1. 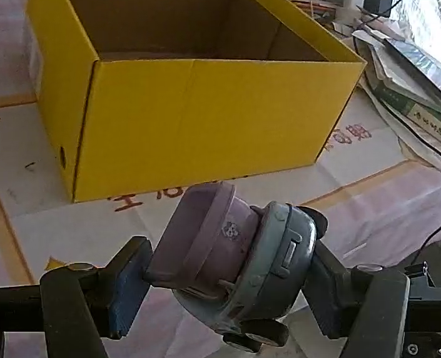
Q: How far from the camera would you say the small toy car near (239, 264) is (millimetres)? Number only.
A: 127
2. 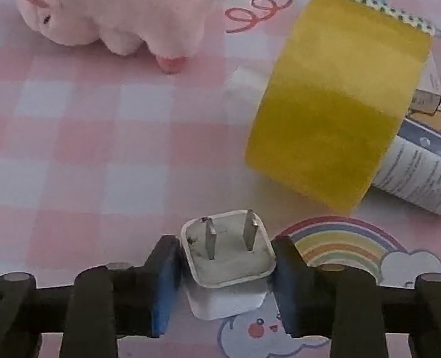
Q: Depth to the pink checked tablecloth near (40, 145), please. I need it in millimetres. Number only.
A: 204
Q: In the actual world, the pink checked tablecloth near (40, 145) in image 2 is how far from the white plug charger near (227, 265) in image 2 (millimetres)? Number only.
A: 113
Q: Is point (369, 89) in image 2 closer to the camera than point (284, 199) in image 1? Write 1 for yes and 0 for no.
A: 1
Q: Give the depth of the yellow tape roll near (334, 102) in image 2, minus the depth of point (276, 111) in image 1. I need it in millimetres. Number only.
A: -229
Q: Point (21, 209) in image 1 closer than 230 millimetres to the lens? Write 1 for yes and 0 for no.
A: 0
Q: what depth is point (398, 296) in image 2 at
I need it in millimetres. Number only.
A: 96
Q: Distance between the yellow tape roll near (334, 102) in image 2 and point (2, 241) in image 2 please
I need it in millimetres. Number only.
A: 135
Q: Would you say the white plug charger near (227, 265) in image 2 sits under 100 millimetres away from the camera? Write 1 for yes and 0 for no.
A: 0
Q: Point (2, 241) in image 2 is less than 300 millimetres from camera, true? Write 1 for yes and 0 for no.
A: 1
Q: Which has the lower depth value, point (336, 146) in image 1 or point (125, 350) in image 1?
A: point (125, 350) in image 1
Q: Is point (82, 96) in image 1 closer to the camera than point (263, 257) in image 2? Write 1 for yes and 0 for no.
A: 0
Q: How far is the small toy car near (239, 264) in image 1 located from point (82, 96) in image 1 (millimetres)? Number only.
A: 187
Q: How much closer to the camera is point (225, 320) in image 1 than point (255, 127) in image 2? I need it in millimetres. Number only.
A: 21
